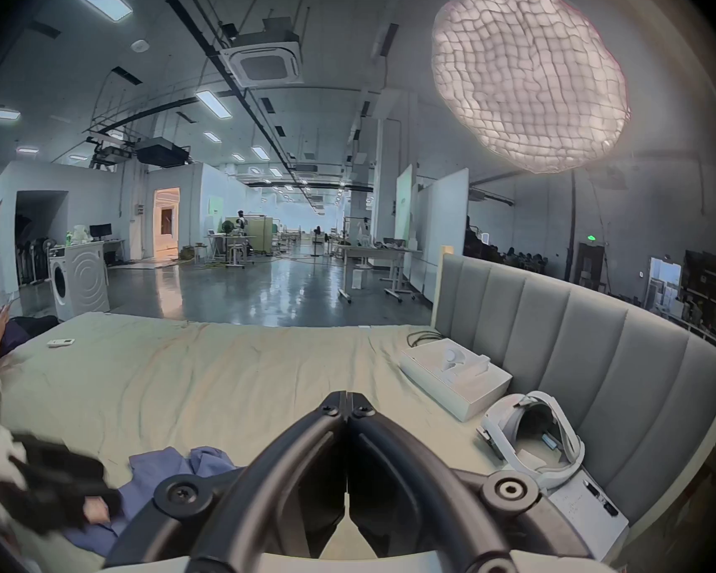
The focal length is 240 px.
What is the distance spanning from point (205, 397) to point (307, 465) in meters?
0.59

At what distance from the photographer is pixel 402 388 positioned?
61.5cm

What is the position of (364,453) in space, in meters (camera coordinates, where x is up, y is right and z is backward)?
(-0.060, 0.003, -0.072)

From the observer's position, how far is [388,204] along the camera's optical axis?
18.818 feet

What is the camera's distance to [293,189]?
6.77 m

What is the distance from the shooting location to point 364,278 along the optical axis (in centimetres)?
488.3

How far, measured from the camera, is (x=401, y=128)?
212.31 inches

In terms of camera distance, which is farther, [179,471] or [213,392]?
[213,392]

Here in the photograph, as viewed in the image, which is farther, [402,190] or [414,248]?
[402,190]

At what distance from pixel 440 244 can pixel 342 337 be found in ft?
8.56

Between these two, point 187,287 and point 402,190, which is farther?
point 402,190

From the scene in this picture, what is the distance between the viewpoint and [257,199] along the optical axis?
6608mm

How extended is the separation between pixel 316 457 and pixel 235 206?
794.6cm

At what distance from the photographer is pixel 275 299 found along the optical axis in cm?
311.5

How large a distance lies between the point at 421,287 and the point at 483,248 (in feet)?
4.47

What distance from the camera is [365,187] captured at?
6897mm

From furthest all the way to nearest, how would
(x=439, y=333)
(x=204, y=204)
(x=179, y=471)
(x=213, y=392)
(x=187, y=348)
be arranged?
1. (x=204, y=204)
2. (x=439, y=333)
3. (x=187, y=348)
4. (x=213, y=392)
5. (x=179, y=471)

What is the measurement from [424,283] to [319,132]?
6.05 metres

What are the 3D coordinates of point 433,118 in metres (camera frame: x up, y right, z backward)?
(4.855, 2.245, -5.599)

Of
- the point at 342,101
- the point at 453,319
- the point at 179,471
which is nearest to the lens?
the point at 179,471

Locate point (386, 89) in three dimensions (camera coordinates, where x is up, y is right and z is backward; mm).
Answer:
(3421, 553, -3217)

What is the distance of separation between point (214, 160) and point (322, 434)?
852.8 centimetres

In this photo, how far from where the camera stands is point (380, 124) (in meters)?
5.33
